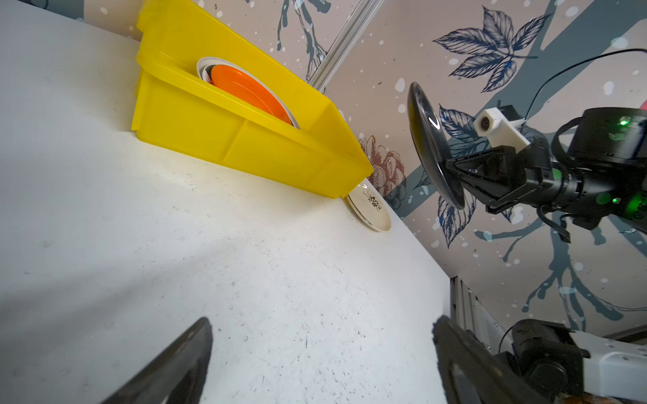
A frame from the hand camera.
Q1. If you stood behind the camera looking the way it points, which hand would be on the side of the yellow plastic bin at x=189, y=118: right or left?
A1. left

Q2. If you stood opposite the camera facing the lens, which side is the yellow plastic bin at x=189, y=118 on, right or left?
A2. right

